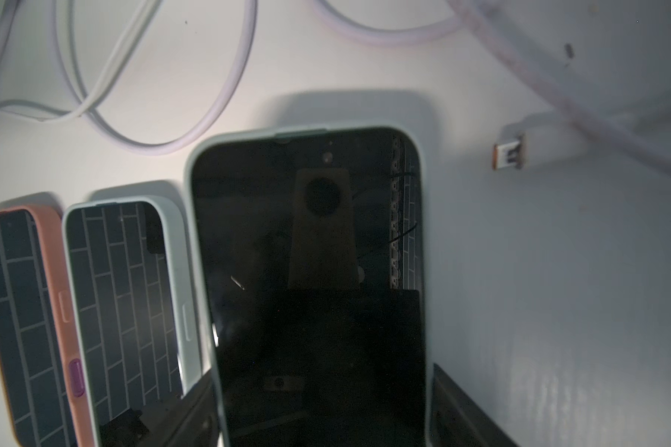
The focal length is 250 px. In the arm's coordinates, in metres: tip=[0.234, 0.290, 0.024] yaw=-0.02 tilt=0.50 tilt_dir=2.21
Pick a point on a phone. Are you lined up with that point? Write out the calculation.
Phone: pixel (35, 334)
Where the gripper would land: (326, 357)
Error right in the picture ≈ -0.177 m
Error up in the picture ≈ -0.012 m, ignoring height (the point only appears above the landing spot because of the viewpoint)
Picture right, in the arm's axes = (cos(yaw), sin(yaw)) = (cos(-0.02), sin(-0.02)) = (1.000, -0.020)
Picture up, in the arm's axes = (-sin(yaw), cos(yaw)) = (0.020, 1.000)
Move = error right · picture right + error up · picture up = -0.177 · (1.000, -0.020) + (-0.012) · (0.020, 1.000) = (-0.177, -0.008) m
Target = tip + move = (0.234, 0.290) + (-0.177, -0.008) = (0.057, 0.282) m
Distance to move = √((-0.177)² + (-0.008)²) = 0.177 m
Lined up (within 0.02 m)? 0.177 ≥ 0.02, so no
